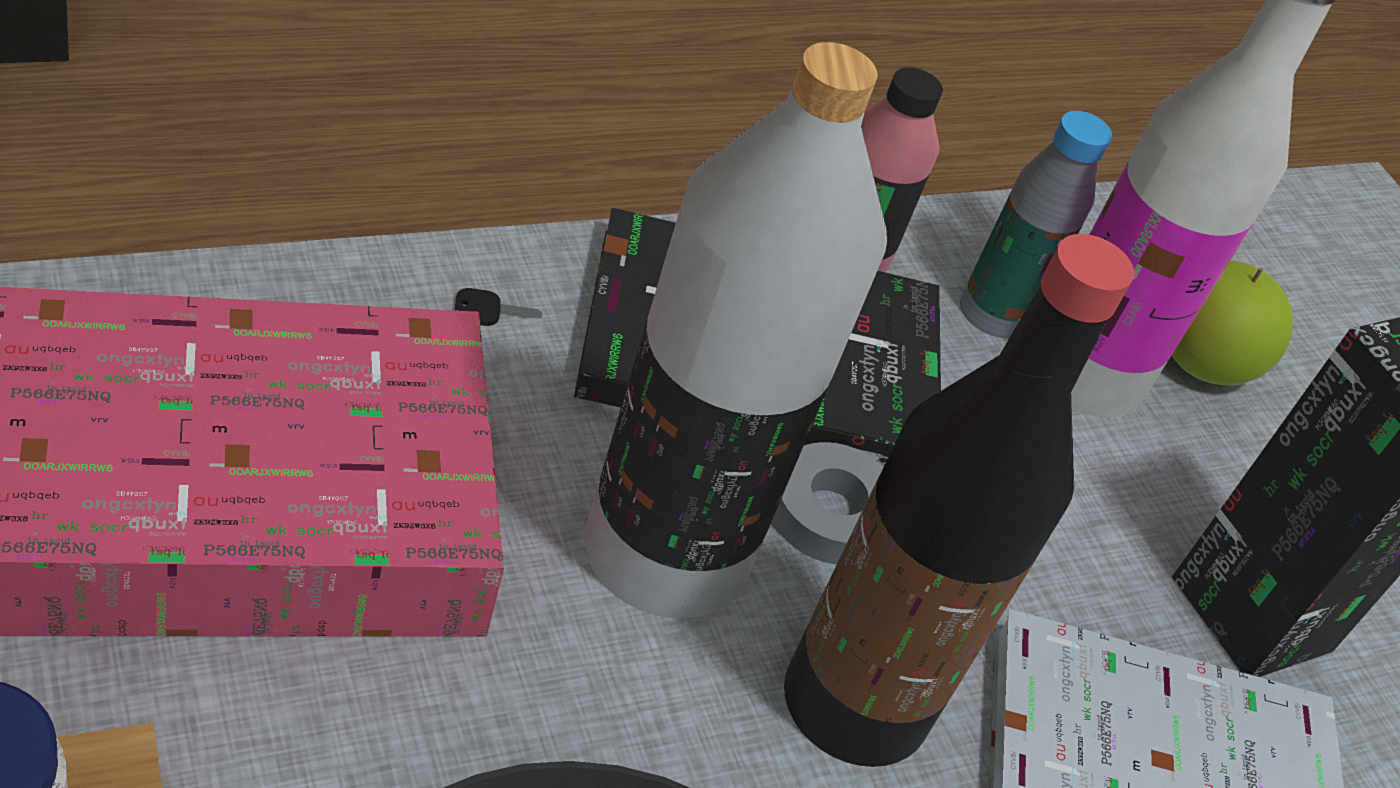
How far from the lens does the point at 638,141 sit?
218.4 centimetres

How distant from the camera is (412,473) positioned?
0.810 meters

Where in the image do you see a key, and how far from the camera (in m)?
[490, 306], 0.973 m

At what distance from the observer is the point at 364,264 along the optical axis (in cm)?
97.7

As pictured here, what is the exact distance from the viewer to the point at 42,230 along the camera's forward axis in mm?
1846

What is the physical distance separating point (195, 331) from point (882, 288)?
0.408 meters

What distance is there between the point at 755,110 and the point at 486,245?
1.322m

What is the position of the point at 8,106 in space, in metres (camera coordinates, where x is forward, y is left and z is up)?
(1.962, 0.789, 0.328)

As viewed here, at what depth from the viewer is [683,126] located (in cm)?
222.6

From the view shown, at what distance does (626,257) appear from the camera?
1.002m

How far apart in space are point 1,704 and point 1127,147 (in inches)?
81.85

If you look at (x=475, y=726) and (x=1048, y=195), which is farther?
(x=1048, y=195)

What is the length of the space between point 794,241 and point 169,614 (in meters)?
0.331

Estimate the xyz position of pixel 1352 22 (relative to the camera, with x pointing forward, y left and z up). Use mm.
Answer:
(2824, -1071, 610)

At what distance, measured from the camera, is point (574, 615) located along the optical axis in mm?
847

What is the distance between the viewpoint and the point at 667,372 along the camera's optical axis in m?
0.754

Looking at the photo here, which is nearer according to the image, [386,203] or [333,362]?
[333,362]
